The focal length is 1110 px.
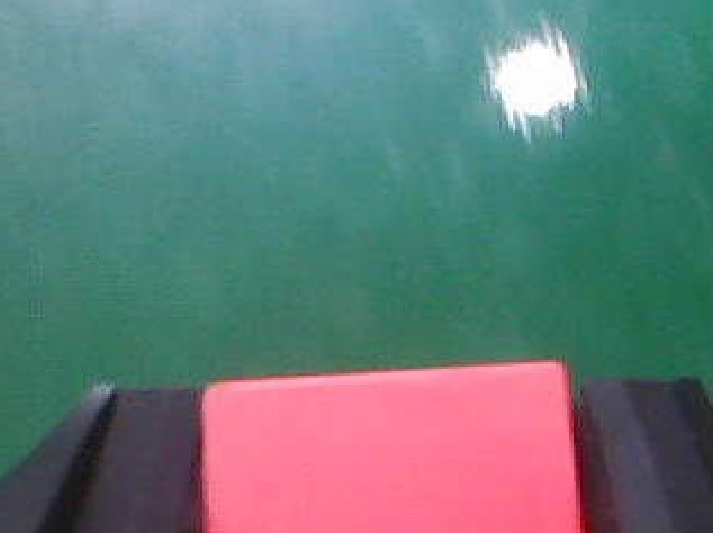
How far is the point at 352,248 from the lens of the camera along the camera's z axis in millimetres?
157

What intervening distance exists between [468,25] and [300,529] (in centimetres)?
8.6

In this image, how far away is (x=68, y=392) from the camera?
153mm

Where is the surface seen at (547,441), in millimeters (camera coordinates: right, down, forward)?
(18, 16, 103)

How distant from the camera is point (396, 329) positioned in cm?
15.4

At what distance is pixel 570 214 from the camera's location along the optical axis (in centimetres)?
15.7

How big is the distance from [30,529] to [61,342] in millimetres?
65

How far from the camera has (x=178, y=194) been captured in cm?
15.9

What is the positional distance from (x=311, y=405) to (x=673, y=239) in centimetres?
7.1

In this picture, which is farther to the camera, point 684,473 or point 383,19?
point 383,19

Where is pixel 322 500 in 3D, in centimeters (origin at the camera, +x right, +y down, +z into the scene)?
(-0.3, 2.1, 10.4)

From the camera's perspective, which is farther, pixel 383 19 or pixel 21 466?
pixel 383 19

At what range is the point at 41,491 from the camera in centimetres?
9.7

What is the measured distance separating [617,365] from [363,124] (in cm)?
4.9

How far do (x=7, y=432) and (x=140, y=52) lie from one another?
56 millimetres

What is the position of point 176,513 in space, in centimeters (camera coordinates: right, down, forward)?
(-1.5, 2.1, 9.8)

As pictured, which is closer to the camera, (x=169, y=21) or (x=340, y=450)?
(x=340, y=450)

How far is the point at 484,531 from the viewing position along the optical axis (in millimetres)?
102

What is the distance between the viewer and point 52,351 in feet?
0.507

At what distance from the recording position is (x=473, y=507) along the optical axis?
103 mm

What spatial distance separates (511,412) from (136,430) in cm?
3.6
